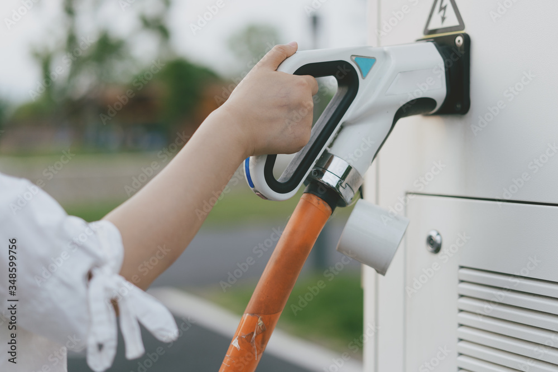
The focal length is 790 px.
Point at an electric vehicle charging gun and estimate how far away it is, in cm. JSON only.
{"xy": [365, 110], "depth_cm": 83.4}
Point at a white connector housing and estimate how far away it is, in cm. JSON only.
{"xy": [372, 235], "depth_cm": 83.2}
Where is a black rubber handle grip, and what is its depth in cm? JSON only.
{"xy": [320, 126], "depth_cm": 83.3}
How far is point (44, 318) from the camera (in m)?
0.641
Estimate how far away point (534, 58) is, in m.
0.806
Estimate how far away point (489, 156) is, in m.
0.851
